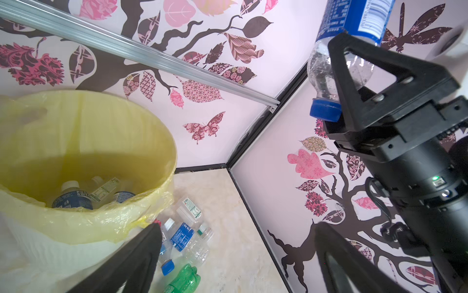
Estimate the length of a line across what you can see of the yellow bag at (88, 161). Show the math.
True span: about 27.8 cm
Endpoints: (88, 91), (88, 243)
Apparent span = 243 - 91 = 152 px
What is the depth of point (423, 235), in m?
0.148
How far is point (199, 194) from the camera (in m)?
0.692
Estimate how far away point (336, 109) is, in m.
0.161
